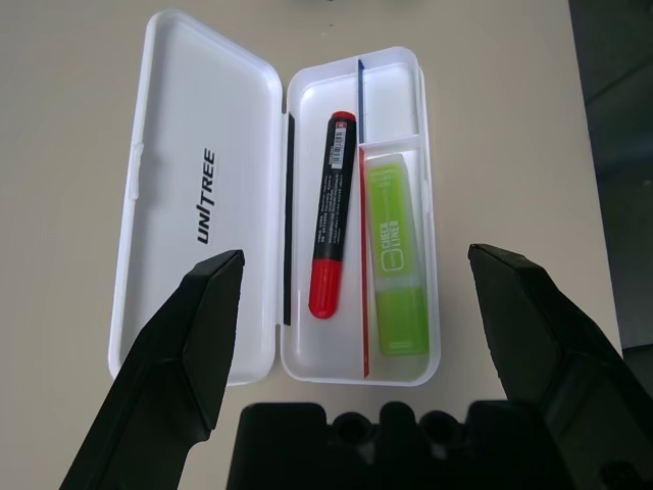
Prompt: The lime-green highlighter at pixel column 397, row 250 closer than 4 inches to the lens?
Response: no

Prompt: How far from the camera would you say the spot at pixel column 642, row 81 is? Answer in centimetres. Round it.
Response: 35 centimetres

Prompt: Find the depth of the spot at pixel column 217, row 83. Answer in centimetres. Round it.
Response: 24 centimetres

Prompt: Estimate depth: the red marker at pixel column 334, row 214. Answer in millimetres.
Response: 235 millimetres

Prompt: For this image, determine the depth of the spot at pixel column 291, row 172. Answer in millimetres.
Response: 262 millimetres

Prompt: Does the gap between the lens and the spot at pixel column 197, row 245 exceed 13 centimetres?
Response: yes

